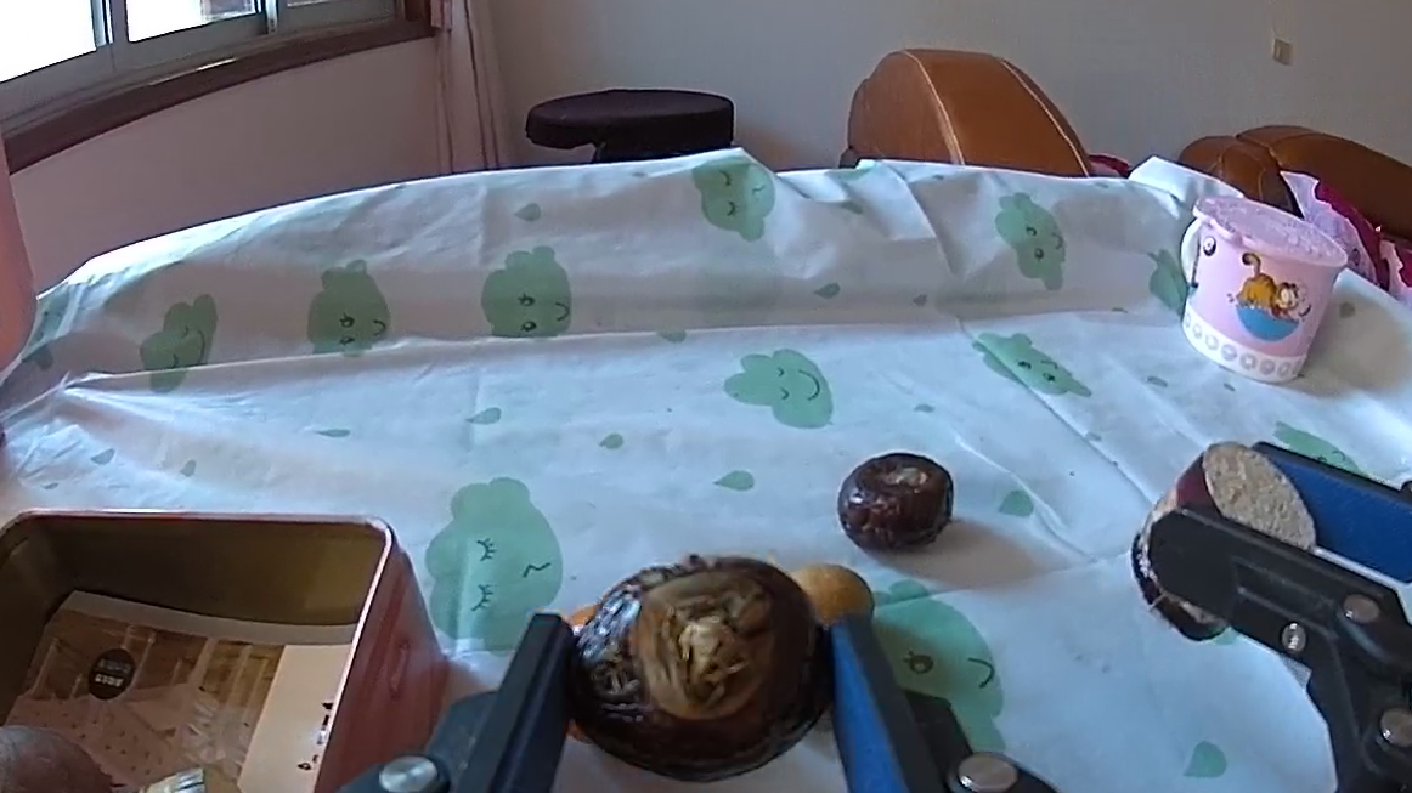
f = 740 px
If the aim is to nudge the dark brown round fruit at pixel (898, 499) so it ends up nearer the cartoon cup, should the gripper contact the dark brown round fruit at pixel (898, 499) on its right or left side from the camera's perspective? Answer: Left.
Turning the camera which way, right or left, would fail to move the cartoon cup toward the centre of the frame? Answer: Left.
